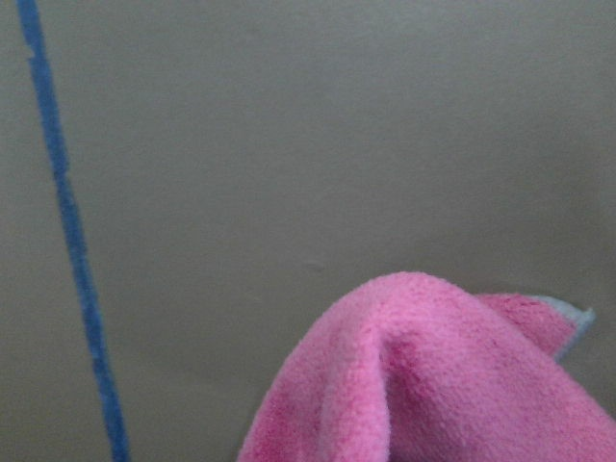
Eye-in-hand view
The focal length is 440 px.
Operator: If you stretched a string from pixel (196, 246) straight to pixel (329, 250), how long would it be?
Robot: 0.058 m
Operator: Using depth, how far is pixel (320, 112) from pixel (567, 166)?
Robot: Roughly 0.099 m in a straight line.
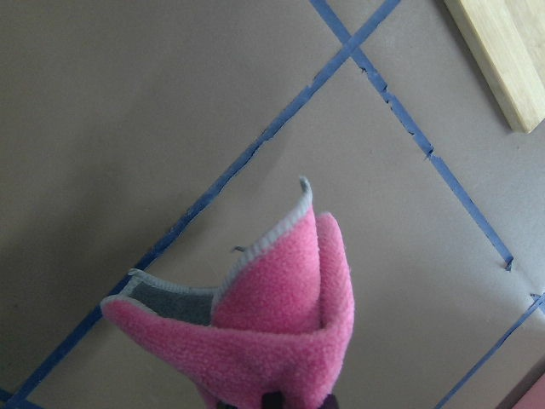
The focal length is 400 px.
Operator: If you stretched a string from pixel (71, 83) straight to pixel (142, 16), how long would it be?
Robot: 0.066 m
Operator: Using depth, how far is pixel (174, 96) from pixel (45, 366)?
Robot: Roughly 0.231 m in a straight line.
